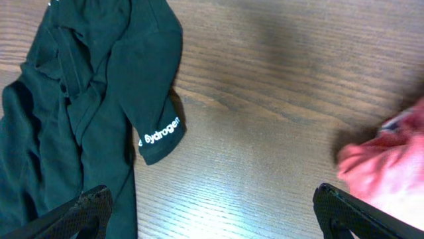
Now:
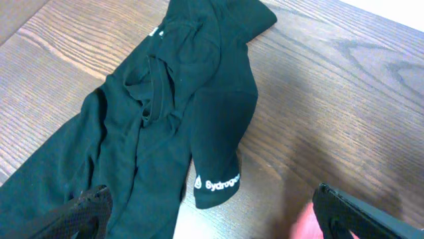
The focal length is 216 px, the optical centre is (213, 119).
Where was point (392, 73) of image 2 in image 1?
out of view
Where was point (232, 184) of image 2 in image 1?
[171, 131]
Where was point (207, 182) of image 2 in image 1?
[146, 136]
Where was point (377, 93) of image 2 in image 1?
out of view
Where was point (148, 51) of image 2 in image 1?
[50, 23]
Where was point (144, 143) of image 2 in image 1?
[76, 119]
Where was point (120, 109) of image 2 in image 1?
[45, 95]
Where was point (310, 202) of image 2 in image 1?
[263, 123]
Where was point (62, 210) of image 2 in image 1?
on the gripper
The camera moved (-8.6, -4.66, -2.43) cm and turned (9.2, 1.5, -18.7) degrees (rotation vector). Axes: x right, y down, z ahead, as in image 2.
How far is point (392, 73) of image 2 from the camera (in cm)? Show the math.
In image 1: out of view, so can't triangulate
Estimated depth: about 34.7 cm
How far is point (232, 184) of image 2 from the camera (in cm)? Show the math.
In image 1: (171, 131)
Lens distortion: small
Without the rotation = (171, 131) rotated by (-9.2, -1.5, 18.7) degrees = (157, 150)
Parallax in x = 157 - 232 = -75 px
Pixels from centre = 157 - 213 = -56 px
Depth = (focal length * move right - pixels from centre * move ahead) / parallax = (216 * (-8.6) - (-56) * (-2.43)) / (-75) = (-1857.6 - 136.08) / (-75) = -1993.68 / (-75) = 26.6 cm
